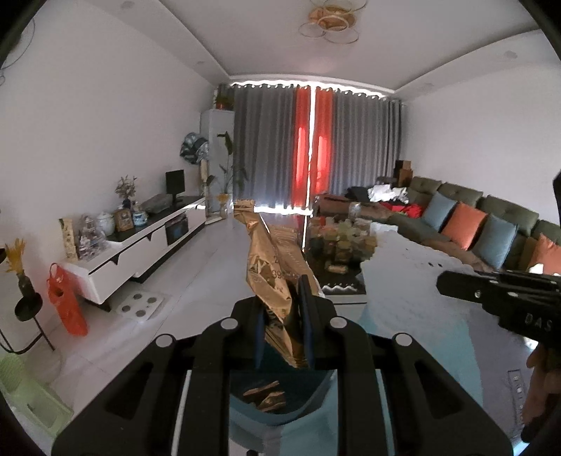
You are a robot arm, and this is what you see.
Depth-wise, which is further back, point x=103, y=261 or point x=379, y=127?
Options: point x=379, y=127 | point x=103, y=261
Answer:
point x=379, y=127
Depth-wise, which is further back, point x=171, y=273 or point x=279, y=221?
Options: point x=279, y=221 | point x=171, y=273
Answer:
point x=279, y=221
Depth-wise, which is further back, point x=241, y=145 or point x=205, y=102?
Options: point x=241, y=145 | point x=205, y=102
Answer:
point x=241, y=145
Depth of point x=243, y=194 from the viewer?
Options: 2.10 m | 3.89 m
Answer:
3.89 m
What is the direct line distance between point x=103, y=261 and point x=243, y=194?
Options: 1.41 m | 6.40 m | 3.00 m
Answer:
3.00 m
